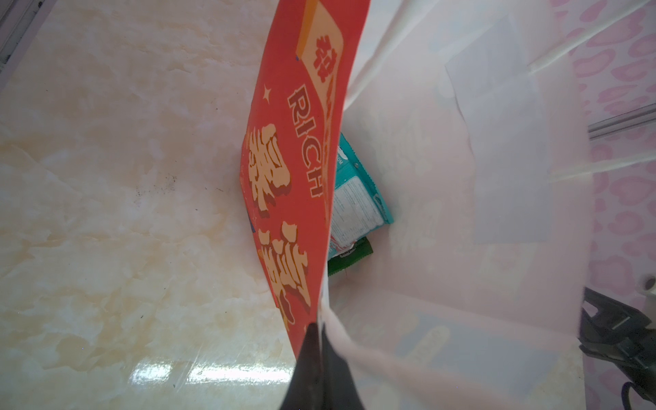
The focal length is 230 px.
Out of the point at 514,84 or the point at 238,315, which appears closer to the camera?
the point at 514,84

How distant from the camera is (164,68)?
0.296m

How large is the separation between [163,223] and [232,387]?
0.650 feet

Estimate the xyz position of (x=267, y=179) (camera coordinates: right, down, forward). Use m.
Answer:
(-0.033, -0.014, 0.139)

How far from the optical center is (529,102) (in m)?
0.123

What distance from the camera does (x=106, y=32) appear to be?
0.911ft

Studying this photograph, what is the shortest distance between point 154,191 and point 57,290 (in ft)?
0.403

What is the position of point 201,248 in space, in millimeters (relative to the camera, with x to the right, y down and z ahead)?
(-146, 50, 280)

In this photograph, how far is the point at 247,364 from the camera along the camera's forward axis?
0.281m

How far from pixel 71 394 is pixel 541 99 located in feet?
1.415

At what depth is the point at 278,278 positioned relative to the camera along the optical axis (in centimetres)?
14.4

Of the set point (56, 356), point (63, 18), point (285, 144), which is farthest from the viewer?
point (63, 18)

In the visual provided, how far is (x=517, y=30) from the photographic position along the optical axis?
0.115 m

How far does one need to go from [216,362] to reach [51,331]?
15.7 centimetres

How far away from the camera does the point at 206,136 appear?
303 mm

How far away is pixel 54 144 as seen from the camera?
24.3 cm

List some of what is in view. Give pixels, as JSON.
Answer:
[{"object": "dark green packet", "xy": [349, 257]}, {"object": "teal packet", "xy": [358, 198]}]

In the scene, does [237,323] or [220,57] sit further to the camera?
[220,57]
